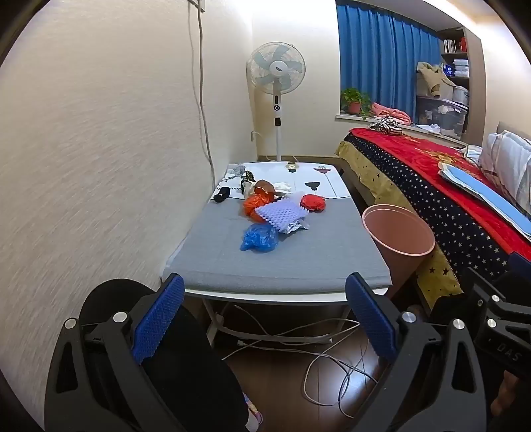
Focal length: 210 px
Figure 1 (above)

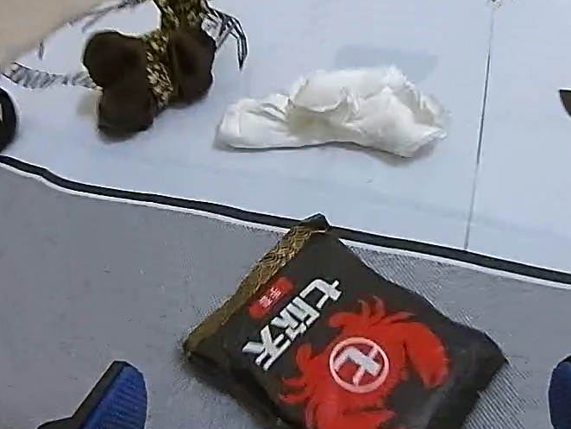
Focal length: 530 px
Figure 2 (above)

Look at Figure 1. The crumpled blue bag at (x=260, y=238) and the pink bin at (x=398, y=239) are 50.8 cm apart.
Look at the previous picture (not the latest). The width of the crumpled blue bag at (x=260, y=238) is 8.2 cm.
